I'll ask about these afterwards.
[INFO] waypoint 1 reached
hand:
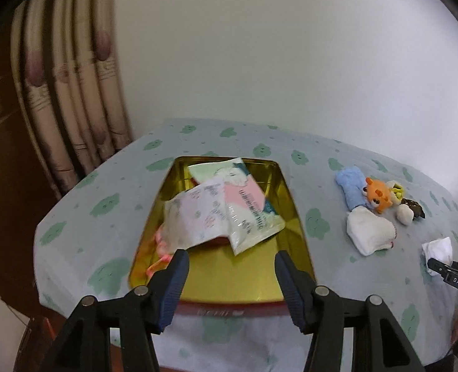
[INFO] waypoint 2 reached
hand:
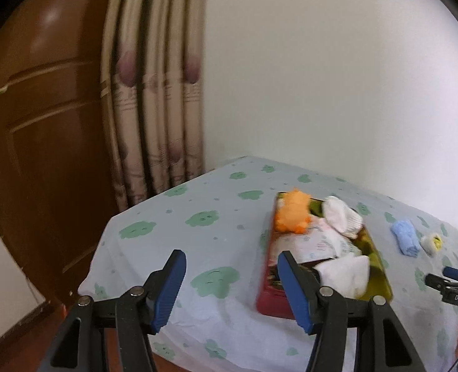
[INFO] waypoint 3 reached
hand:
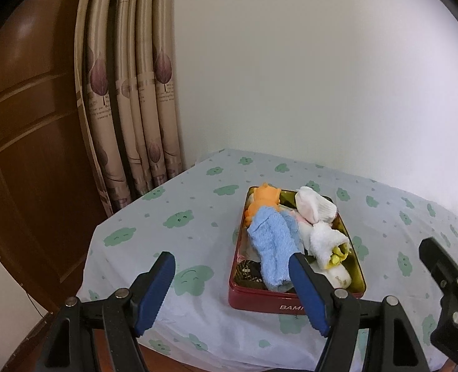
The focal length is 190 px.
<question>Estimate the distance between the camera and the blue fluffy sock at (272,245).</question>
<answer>Depth: 9.2 inches.</answer>
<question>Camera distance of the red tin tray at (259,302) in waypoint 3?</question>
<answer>It's about 7.4 inches away.</answer>
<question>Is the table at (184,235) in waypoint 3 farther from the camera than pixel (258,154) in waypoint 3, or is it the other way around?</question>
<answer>Pixel (258,154) in waypoint 3 is further away.</answer>
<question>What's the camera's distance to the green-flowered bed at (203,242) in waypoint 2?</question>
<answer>That's 11.8 inches.</answer>
